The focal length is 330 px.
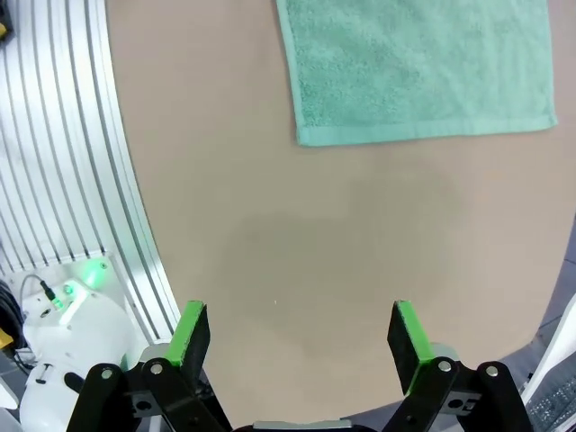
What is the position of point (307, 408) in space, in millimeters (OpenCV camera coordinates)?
(28, 280, 432)

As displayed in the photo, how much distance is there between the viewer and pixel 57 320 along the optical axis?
0.364 meters

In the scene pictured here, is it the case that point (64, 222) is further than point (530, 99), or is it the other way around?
point (64, 222)

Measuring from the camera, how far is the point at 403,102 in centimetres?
27.5

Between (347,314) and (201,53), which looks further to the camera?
(347,314)

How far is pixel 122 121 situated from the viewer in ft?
0.803

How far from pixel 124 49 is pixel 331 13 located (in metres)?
0.177

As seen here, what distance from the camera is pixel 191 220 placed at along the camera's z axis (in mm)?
290

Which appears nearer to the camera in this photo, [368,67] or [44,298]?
[368,67]

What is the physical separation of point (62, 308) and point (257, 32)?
1.447 ft

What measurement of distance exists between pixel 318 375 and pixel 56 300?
1.308 ft

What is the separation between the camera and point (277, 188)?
0.955 ft

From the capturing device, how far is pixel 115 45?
21.7cm

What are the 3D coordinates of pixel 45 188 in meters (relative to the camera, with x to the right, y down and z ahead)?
(-0.354, -0.048, 0.377)

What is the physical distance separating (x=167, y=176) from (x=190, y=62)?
10.1cm

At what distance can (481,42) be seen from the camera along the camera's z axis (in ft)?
0.847

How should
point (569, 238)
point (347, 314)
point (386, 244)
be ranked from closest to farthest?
point (386, 244), point (347, 314), point (569, 238)

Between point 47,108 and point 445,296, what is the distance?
0.592 m

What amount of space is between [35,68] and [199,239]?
346 millimetres

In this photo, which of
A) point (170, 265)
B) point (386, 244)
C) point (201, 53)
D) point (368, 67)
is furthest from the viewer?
point (386, 244)

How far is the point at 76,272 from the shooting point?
0.422 m

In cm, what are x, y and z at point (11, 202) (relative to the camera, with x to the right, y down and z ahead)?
(-43.3, -3.0, 37.2)

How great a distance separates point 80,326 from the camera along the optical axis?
0.375 m
